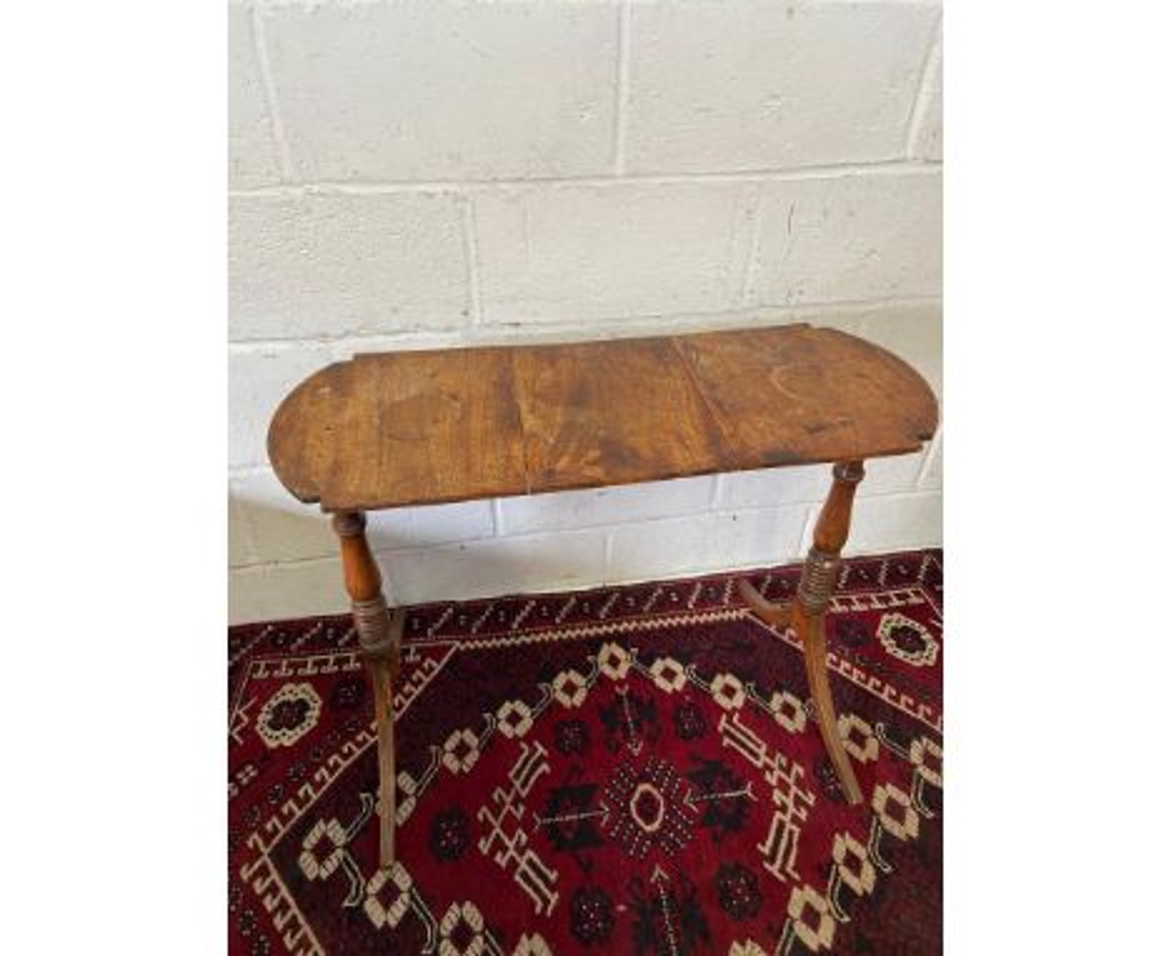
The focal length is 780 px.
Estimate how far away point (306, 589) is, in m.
1.506
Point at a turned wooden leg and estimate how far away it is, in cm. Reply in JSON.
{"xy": [376, 661], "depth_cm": 119.3}
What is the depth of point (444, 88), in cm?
105.0
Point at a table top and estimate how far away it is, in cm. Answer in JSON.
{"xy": [589, 416], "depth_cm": 98.2}
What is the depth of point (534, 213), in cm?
115.6
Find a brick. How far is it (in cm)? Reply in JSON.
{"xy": [611, 251], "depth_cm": 120.2}
